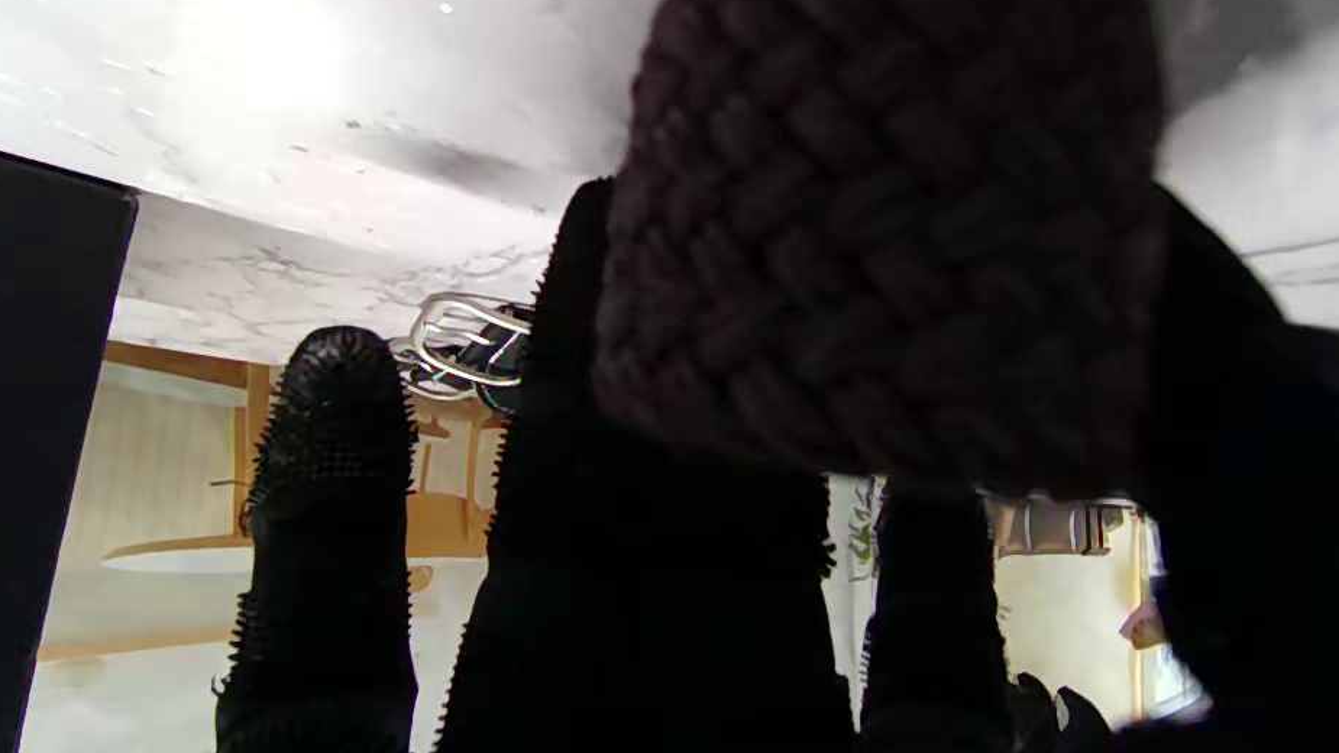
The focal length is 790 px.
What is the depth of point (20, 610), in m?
0.140
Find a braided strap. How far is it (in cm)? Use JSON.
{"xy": [886, 220], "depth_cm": 6.4}
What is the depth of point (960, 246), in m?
0.063
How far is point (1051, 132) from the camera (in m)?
0.063
